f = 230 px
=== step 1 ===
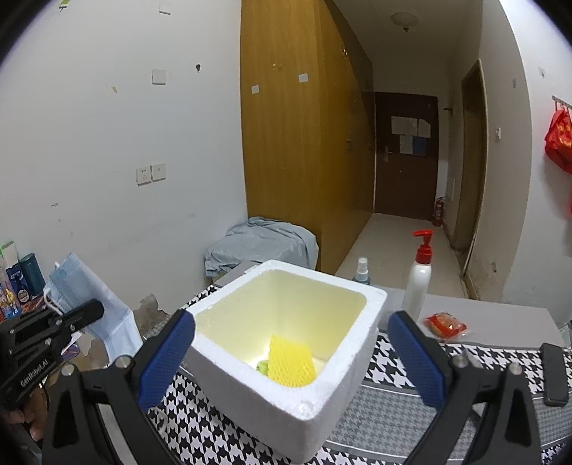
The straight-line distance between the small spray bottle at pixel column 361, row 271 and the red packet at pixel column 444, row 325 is 0.203 meters.
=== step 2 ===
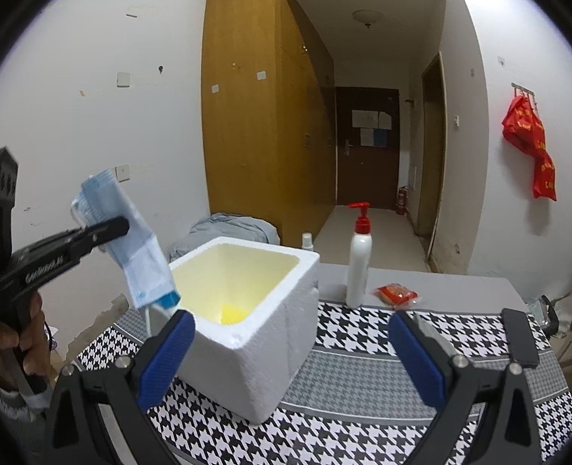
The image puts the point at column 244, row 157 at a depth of 1.503 meters.
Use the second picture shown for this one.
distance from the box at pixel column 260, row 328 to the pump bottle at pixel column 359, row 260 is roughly 0.259 meters
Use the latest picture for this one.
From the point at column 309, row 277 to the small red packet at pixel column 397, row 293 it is 0.254 meters.
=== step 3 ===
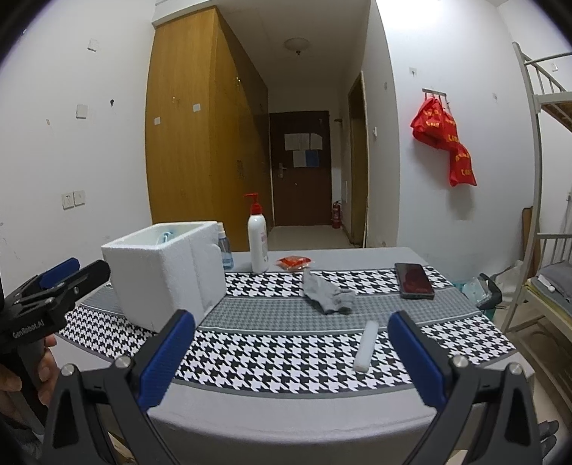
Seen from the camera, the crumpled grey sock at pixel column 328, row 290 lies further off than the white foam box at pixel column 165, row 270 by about 0.165 meters.
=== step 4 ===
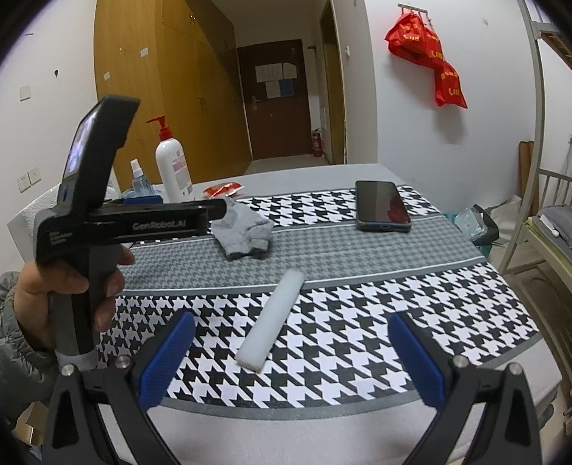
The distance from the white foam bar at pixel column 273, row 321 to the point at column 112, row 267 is 0.136 meters.
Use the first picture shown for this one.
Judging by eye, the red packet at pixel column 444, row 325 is 0.340 meters from the camera.
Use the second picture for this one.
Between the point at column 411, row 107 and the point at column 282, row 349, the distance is 3.773 meters.
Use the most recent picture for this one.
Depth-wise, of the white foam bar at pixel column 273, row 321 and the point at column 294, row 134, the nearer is the white foam bar at pixel column 273, row 321.
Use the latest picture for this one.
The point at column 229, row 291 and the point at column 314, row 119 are 3.851 meters apart.
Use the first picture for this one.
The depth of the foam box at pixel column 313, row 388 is 0.137 meters.
